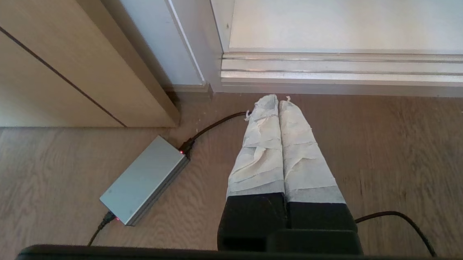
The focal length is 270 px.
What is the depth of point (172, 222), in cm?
66.9
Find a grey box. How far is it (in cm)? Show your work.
Position in the image: (129, 198)
Endpoints: (129, 166), (160, 194)
Span in pixels = sqrt((160 - 129)^2 + (194 - 166)^2) = 42 px
Actual span: about 10.9 cm
Depth = focal length * actual span / span in pixels = 270 * 10.9 / 42 = 70.1 cm
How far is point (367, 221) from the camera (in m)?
0.651
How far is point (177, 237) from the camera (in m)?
0.653
